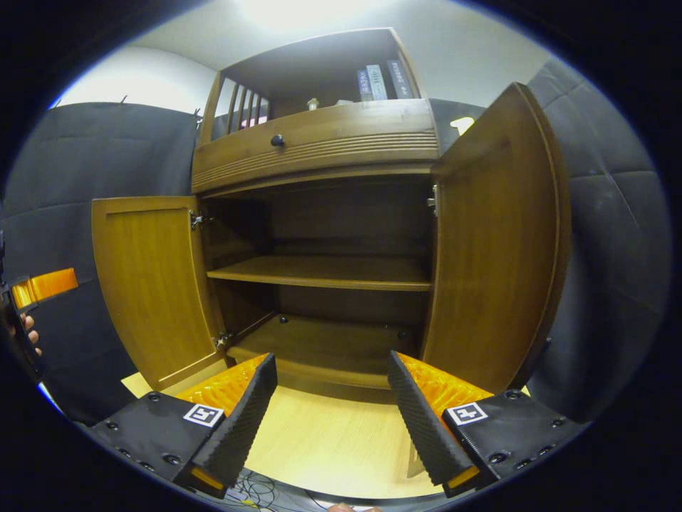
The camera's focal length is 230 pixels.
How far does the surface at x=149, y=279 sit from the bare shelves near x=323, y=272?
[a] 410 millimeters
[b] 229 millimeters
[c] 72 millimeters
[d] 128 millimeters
a
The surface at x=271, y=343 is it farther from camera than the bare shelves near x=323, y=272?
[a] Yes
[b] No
a
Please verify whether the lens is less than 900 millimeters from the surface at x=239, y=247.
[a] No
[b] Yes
b
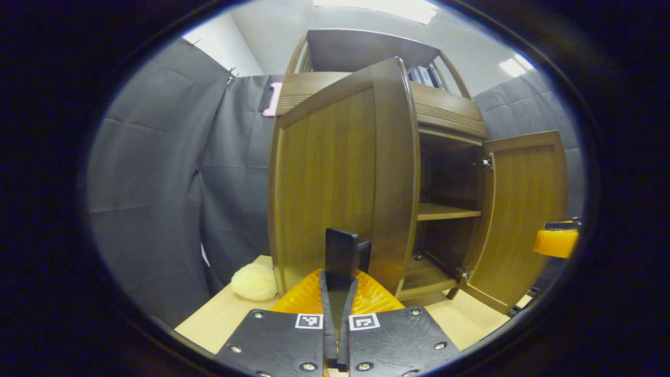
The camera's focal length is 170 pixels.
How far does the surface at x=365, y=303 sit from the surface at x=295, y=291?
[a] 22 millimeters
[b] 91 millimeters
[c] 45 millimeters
c
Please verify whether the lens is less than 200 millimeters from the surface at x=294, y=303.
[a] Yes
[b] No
a
